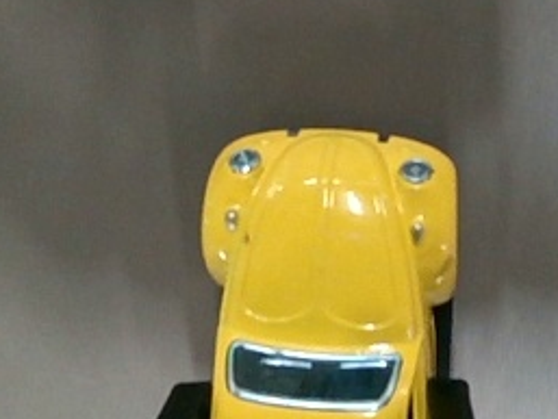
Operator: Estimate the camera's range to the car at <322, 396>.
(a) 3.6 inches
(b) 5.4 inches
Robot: b
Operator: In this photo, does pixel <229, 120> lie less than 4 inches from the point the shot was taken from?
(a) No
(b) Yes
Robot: a
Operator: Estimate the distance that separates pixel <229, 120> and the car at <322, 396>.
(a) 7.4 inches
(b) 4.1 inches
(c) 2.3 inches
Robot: c
